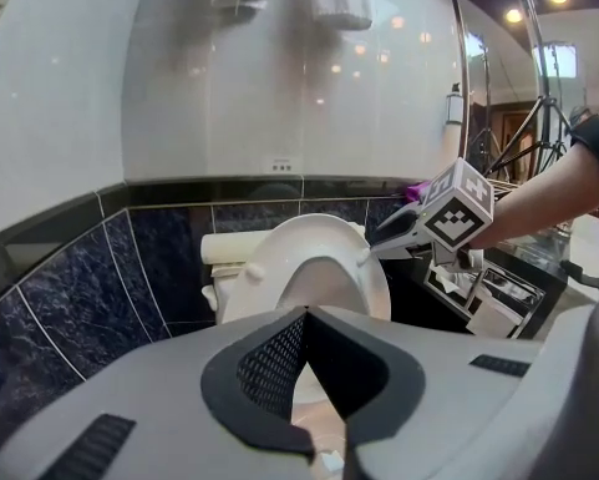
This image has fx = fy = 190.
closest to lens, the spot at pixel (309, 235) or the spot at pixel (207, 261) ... the spot at pixel (309, 235)
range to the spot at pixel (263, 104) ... 37cm
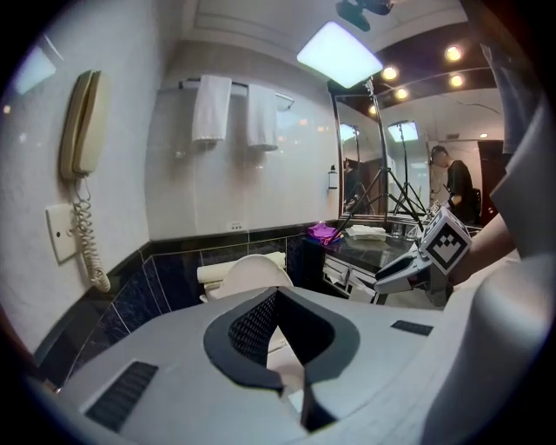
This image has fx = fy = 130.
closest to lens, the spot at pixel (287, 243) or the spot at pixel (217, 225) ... the spot at pixel (217, 225)
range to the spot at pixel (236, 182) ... 59cm
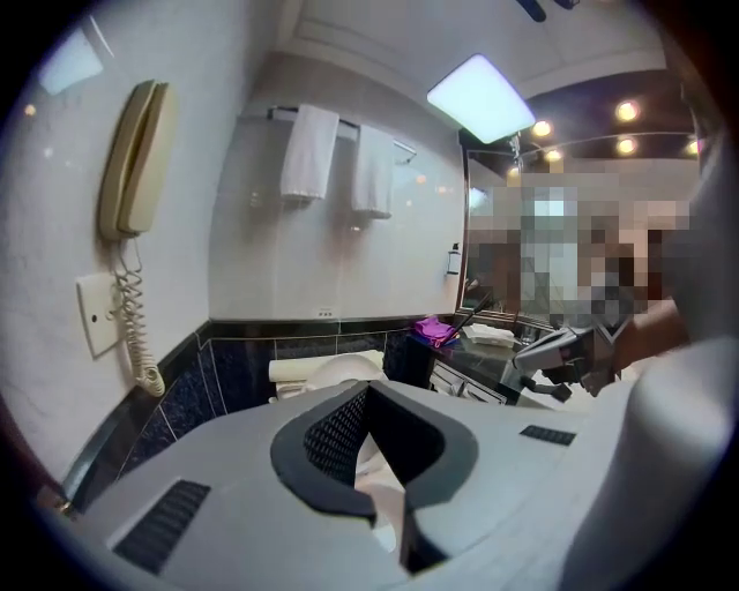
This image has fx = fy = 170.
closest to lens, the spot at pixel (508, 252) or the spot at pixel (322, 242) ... the spot at pixel (322, 242)
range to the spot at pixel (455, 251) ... 83cm
